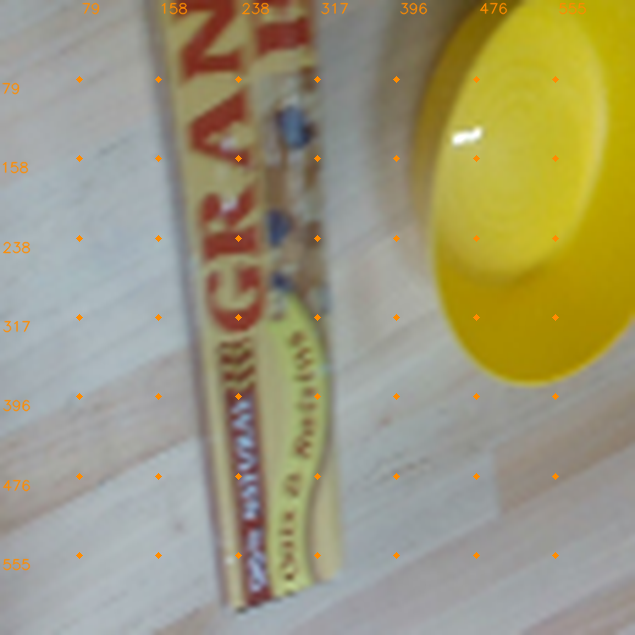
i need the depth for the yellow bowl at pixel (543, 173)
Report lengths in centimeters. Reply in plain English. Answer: Close to 31.7 cm.
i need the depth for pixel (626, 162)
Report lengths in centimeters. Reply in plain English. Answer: Its depth is about 31.3 cm.
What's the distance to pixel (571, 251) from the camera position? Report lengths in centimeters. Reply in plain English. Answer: I'd estimate 32.8 cm.
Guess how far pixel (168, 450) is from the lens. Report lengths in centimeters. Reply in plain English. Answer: Somewhere near 31.1 cm.
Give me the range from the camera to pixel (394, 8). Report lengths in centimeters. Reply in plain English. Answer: The depth is 27.6 cm.
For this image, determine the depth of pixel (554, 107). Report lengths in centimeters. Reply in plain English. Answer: Maybe 30.8 cm.
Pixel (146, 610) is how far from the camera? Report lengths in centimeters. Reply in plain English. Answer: Roughly 33.6 cm from the viewpoint.
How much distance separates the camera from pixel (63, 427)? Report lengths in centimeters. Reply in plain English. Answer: Roughly 29.4 cm.
